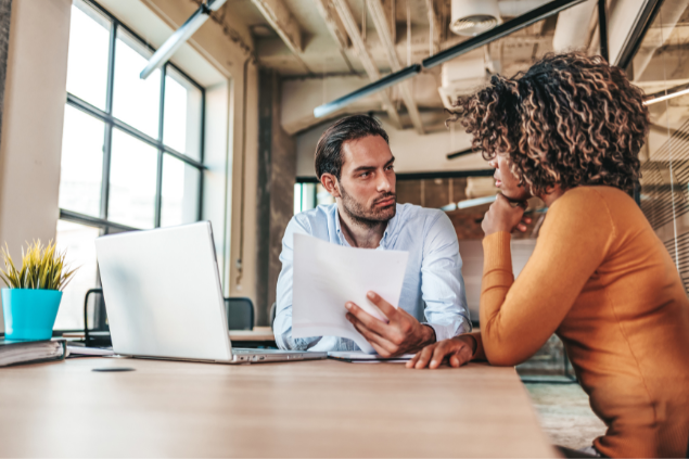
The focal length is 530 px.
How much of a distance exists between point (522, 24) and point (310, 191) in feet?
18.3

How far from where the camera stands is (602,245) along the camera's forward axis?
40.5 inches

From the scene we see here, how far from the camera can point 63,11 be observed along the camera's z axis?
3.88 meters

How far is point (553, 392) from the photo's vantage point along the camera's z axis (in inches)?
212

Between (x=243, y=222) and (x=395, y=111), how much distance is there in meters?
2.61

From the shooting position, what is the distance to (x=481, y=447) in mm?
524

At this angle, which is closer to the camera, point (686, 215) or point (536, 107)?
point (536, 107)

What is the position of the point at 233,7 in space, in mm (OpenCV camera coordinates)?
(-1234, -2481, 5941)

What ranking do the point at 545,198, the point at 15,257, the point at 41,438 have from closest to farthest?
the point at 41,438 → the point at 545,198 → the point at 15,257

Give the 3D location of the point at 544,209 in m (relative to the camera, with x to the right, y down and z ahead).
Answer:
(3.21, -0.31, 8.57)

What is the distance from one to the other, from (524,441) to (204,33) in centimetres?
582

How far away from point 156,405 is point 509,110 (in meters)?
0.95

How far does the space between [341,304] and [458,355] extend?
0.93 feet

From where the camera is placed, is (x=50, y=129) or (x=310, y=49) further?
(x=310, y=49)

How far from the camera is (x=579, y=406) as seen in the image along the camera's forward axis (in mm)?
4566

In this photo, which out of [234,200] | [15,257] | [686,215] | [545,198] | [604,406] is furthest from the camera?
[234,200]

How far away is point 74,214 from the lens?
13.8 ft

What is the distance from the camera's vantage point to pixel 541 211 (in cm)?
848

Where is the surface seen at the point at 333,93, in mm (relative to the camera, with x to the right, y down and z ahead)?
(-147, -1836, 7211)

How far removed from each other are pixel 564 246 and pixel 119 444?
828 mm

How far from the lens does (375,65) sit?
6.14m

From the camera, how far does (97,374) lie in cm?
106
